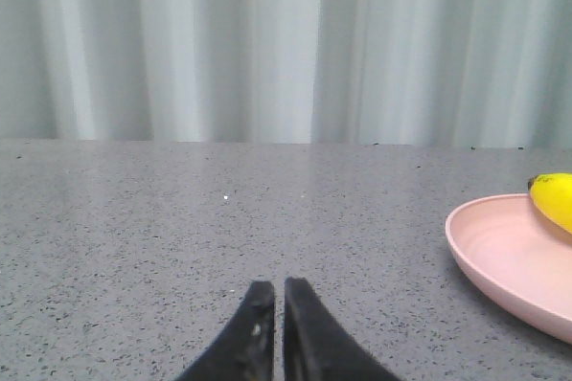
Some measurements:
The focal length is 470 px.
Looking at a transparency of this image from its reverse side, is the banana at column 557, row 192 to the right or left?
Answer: left
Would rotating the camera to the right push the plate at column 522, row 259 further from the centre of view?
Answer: no
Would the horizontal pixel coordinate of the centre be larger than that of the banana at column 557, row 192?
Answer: no
